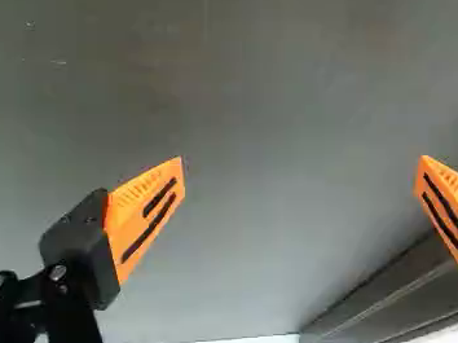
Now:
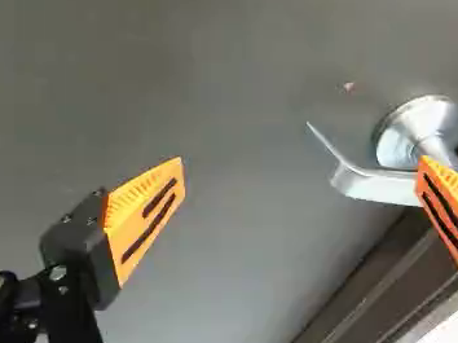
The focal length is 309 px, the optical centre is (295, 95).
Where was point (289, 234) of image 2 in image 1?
[394, 144]
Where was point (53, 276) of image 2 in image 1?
on the gripper
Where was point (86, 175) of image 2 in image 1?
[75, 32]
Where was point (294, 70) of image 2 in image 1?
out of view
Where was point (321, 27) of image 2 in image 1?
out of view
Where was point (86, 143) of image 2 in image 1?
out of view
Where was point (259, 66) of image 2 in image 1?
out of view
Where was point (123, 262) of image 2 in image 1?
on the gripper
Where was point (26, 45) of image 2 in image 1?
out of view
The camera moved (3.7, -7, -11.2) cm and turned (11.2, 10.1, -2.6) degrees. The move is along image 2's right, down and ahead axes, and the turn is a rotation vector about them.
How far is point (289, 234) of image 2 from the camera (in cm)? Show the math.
Same point in image 1: (394, 144)
Lens distortion: small
Corrected for the turn = (394, 144) rotated by (-11.2, -10.1, 2.6) degrees = (336, 209)
Shift in x = 336 - 289 = 47 px
Pixels from centre = 336 - 295 = 41 px
Depth = (focal length * move right - pixels from centre * move ahead) / shift = (309 * 3.7 - 41 * (-11.2)) / 47 = (1143.3 - (-459.2)) / 47 = 1602.5 / 47 = 34.1 cm
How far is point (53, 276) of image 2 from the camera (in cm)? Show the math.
Same point in image 1: it moves with the camera, so can't triangulate
Estimated depth ≈ 10.0 cm
